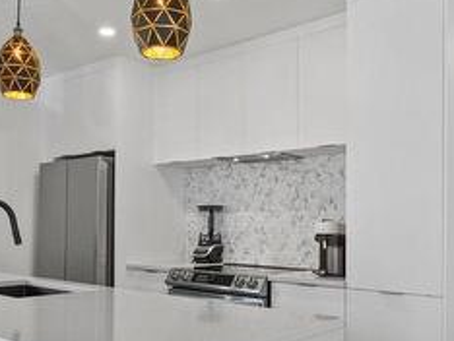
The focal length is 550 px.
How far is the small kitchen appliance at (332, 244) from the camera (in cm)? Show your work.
Endpoints: (330, 218), (330, 277)
Physical size ≈ 33.1 cm
Size in the image = 277 - 218 = 59 px
Distance = focal length * physical size / size in the image = 550 * 33.1 / 59 = 308.6 cm
